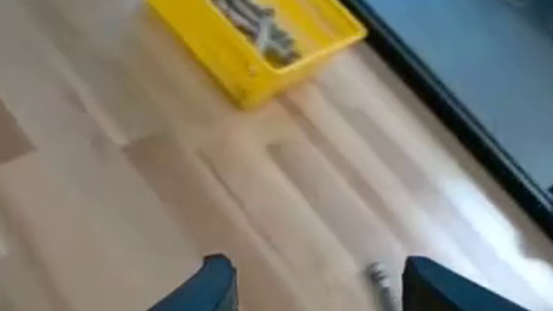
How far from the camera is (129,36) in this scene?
414mm

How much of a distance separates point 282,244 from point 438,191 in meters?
0.16

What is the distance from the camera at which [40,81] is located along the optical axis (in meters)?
0.36

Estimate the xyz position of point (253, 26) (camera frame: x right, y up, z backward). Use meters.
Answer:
(-0.019, 0.103, -0.455)

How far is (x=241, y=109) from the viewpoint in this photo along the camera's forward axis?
417 mm

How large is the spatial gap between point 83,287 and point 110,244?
1.17 inches

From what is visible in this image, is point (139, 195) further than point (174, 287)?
Yes

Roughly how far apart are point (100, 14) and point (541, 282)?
1.312ft

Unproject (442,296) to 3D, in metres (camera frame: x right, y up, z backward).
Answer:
(0.026, -0.022, -0.085)

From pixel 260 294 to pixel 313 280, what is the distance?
0.04 meters

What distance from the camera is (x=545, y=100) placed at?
2.44 m

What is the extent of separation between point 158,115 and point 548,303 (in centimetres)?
33.0

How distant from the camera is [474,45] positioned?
2.47m

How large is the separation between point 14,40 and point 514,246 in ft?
1.33

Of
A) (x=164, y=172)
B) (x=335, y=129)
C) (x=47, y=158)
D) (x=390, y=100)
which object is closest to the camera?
(x=47, y=158)

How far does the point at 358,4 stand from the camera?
53.2cm

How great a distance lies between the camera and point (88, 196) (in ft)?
1.07

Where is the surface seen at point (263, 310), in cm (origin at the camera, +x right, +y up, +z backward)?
(-0.8, -9.2, -32.8)

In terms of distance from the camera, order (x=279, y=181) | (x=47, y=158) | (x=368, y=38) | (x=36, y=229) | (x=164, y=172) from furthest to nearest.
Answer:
(x=368, y=38)
(x=279, y=181)
(x=164, y=172)
(x=47, y=158)
(x=36, y=229)

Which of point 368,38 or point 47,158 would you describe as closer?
point 47,158

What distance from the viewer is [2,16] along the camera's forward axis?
1.239 ft

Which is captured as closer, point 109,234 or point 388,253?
point 109,234

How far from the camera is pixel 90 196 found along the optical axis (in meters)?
0.33
